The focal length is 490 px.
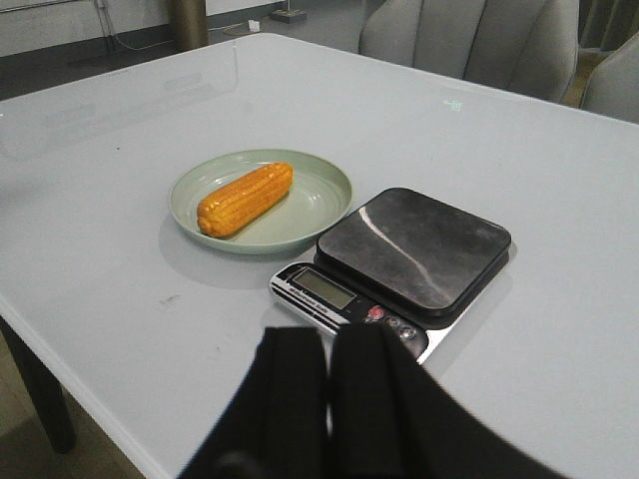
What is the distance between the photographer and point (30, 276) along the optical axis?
1.508 ft

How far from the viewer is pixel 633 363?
1.265ft

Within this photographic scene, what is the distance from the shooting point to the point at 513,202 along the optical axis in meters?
0.574

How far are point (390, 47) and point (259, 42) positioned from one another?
331 mm

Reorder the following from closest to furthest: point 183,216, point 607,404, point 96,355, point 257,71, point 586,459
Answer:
point 586,459
point 607,404
point 96,355
point 183,216
point 257,71

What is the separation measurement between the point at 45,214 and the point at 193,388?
0.303 metres

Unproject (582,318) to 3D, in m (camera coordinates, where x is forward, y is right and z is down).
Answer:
(0.423, 0.227, 0.078)

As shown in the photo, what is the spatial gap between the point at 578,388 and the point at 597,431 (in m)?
0.035

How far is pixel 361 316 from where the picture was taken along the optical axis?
0.386 m

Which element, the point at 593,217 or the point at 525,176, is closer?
the point at 593,217

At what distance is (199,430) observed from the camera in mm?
336

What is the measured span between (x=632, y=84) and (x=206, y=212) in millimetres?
901

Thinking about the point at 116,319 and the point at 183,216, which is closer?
the point at 116,319

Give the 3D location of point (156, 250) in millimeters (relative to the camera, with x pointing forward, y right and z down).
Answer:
(491, -160, 23)

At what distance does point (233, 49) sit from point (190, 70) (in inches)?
5.99

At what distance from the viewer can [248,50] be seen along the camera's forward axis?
3.435 ft

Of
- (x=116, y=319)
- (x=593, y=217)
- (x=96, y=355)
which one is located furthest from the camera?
(x=593, y=217)

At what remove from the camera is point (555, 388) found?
36.6 cm

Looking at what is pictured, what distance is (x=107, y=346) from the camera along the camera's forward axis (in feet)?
1.292

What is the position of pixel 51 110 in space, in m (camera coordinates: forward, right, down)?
(0.775, -0.414, -0.184)

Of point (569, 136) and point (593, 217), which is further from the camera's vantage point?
point (569, 136)

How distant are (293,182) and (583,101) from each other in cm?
71.3

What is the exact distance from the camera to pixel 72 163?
636 millimetres
